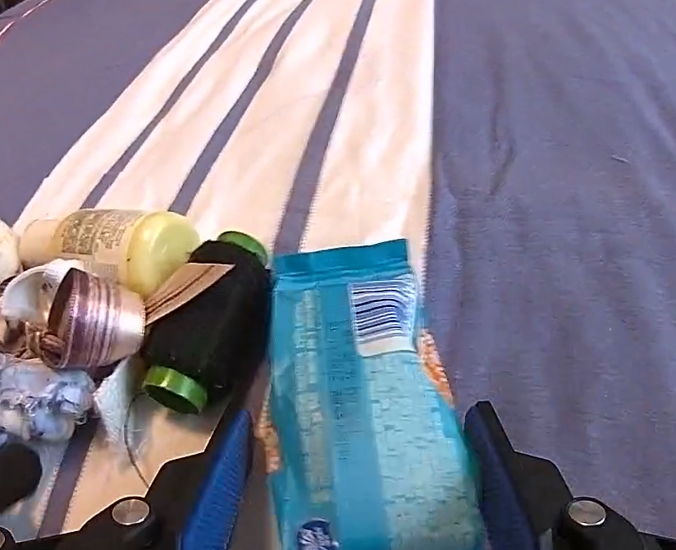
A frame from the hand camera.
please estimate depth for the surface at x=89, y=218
15.9 centimeters

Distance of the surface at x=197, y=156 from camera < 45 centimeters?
Yes

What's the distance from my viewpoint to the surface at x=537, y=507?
7.5 centimeters

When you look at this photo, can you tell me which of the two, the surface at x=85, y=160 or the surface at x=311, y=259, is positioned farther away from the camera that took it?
The surface at x=85, y=160

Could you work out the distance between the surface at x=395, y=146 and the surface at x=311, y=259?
8.2 centimeters

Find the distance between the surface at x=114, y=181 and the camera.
22.5 centimeters

